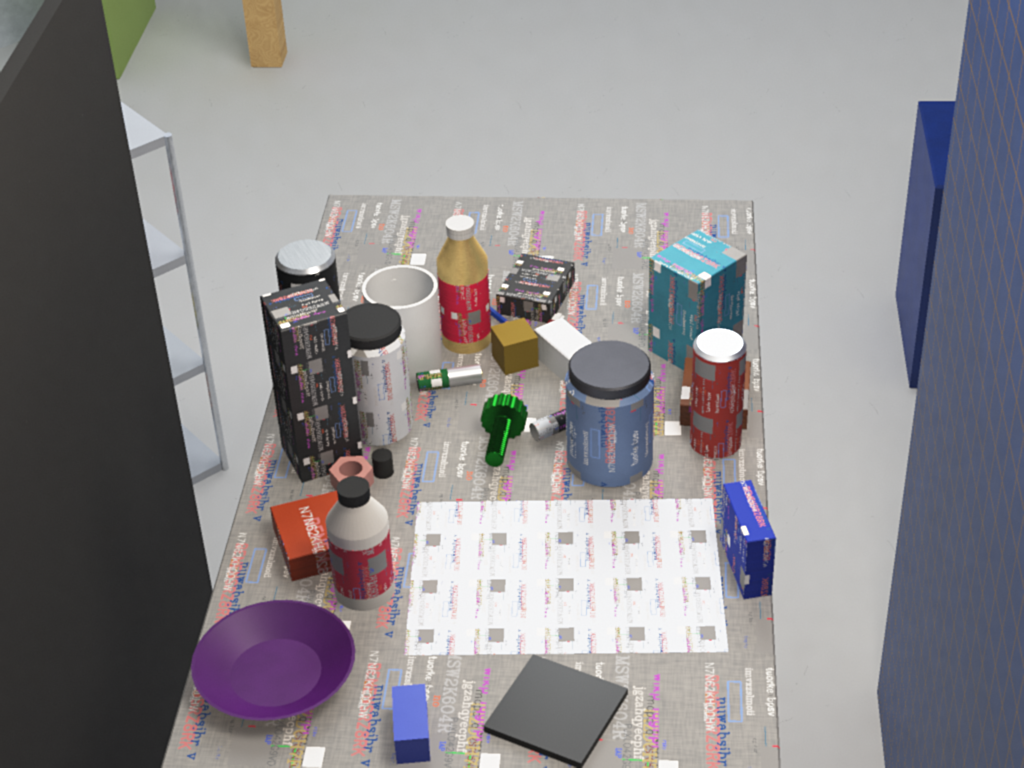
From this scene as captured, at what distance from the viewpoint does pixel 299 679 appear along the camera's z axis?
1.65 m

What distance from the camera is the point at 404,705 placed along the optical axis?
1584 mm

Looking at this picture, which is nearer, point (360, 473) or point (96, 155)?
point (360, 473)

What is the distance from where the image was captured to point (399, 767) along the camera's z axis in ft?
5.15

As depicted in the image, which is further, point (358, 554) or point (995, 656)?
point (995, 656)

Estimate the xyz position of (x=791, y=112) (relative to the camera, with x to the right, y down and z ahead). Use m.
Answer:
(0.648, -0.629, 4.211)

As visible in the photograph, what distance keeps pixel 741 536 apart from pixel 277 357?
1.605 ft

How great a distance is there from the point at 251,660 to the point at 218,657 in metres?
0.03

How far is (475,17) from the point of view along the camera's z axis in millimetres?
4643

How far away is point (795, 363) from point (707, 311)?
155.6 cm

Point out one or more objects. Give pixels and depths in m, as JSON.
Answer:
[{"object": "jar", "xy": [609, 413], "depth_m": 1.779}]

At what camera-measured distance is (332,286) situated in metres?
1.99

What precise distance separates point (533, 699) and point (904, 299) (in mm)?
2055

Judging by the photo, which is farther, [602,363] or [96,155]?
[96,155]

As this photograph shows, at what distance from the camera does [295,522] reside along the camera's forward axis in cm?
177.6

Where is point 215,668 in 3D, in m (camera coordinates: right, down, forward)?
(-0.270, 0.259, 1.653)

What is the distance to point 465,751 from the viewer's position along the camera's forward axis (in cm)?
158.1

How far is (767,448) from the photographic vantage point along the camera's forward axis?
3.27m
